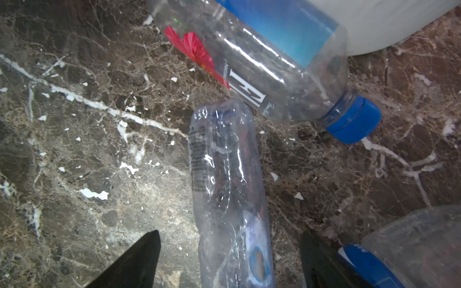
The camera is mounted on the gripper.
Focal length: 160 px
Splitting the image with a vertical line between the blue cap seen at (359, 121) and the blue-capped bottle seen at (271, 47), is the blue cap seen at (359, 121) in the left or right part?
right
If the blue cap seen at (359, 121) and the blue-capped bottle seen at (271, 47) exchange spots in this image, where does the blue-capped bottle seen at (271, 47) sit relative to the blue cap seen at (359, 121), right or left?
right
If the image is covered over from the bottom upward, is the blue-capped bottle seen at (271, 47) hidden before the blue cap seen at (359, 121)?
no
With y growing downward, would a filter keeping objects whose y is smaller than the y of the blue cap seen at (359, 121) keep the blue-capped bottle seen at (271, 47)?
yes
